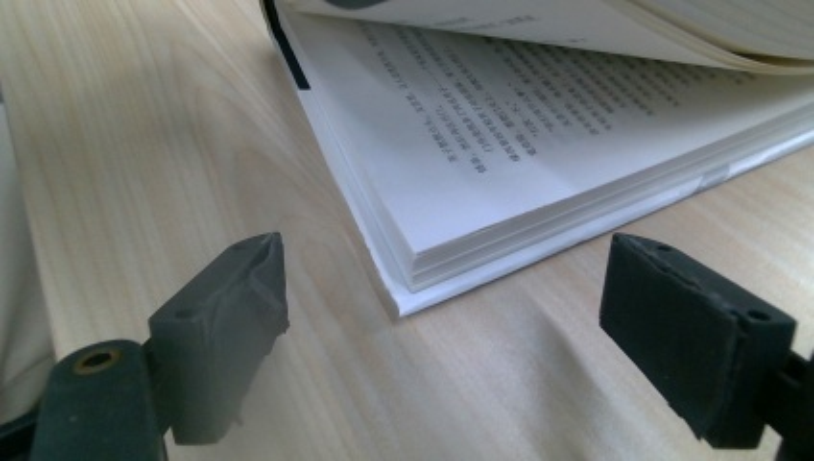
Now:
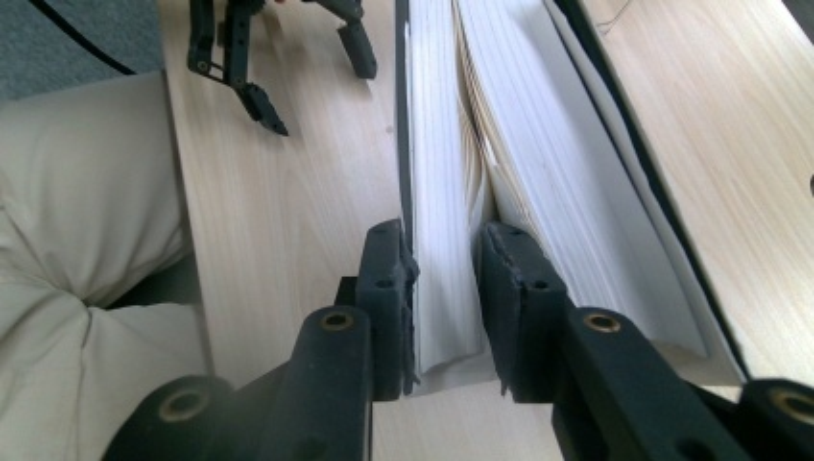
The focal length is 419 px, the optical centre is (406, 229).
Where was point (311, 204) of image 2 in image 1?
[246, 117]
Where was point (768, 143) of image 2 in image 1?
out of view
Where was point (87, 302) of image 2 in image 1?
out of view
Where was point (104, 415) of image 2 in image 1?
out of view
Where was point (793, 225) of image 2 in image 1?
out of view
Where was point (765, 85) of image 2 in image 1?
out of view
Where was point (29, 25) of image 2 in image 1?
out of view
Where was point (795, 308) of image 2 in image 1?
out of view
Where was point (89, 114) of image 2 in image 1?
out of view
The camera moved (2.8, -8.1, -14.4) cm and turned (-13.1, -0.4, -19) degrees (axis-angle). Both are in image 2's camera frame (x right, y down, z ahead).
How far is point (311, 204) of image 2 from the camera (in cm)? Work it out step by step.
In image 1: (246, 117)
Lens distortion: small
Corrected for the turn = (246, 117) rotated by (13.1, 0.4, 19) degrees = (299, -45)
Shift in y = -45 - 204 = -249 px
Pixels from centre = -45 - 229 = -274 px
Depth = (focal length * move down - pixels from centre * move ahead) / shift = (419 * (-8.1) - (-274) * (-14.4)) / (-249) = (-3393.9 - 3945.6) / (-249) = -7339.5 / (-249) = 29.5 cm
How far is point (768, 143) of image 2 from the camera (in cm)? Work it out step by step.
In image 1: out of view, so can't triangulate
Depth: about 37.0 cm
